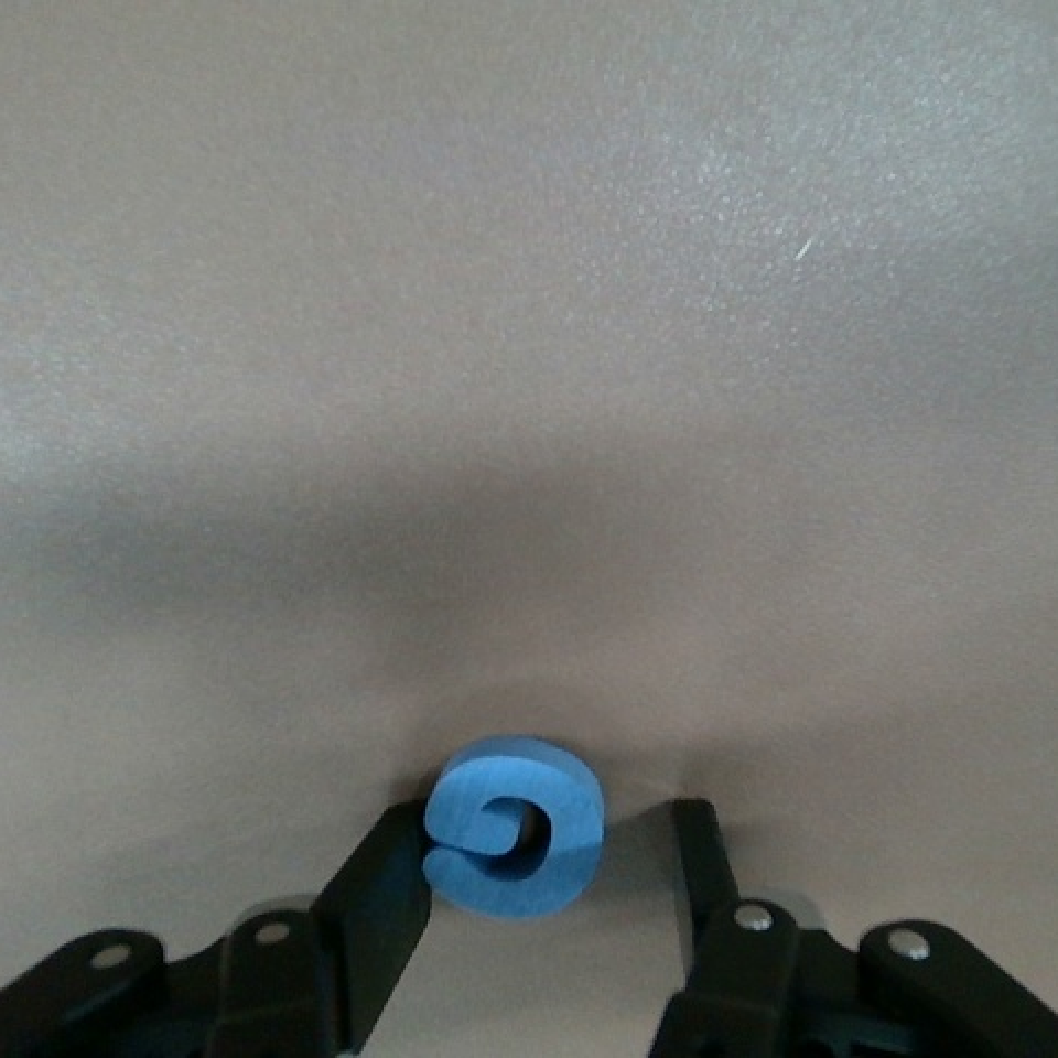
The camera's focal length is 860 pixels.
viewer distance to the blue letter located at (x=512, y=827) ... 15 cm
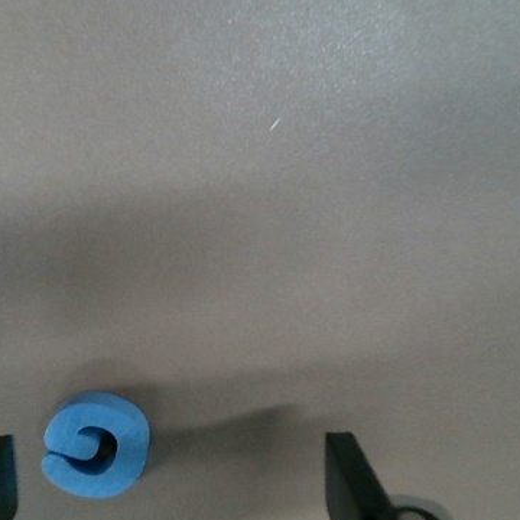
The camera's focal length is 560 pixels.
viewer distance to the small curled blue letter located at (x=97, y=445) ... 17 cm
